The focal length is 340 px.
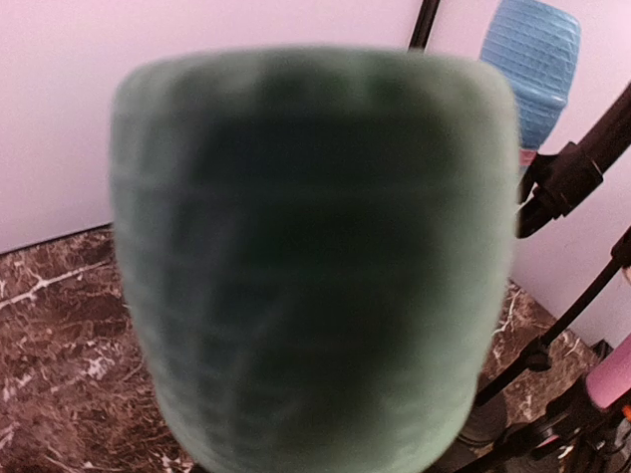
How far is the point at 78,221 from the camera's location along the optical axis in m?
0.465

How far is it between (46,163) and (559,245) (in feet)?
3.085

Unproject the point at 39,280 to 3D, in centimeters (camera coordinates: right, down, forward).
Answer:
(-37.8, 6.0, 36.0)

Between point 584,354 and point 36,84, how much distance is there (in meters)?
0.998

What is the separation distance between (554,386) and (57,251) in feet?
2.628

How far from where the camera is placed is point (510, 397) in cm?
39.5

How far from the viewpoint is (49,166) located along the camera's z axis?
1.254 feet

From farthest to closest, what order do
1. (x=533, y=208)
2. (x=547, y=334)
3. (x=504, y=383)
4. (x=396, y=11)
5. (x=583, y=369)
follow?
(x=396, y=11), (x=583, y=369), (x=504, y=383), (x=547, y=334), (x=533, y=208)

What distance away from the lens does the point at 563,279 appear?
1.981ft

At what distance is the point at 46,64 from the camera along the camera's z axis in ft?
0.993

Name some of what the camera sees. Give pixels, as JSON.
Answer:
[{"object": "green microphone", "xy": [315, 267]}]

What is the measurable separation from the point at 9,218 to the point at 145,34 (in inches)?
13.44

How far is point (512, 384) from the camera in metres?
0.414

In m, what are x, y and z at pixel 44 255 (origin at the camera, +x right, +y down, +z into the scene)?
(-0.399, 0.027, 0.393)

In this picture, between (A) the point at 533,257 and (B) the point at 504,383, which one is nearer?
(B) the point at 504,383

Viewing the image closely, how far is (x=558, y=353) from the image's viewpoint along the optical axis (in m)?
0.484

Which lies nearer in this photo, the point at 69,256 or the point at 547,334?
the point at 547,334

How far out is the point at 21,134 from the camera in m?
0.328
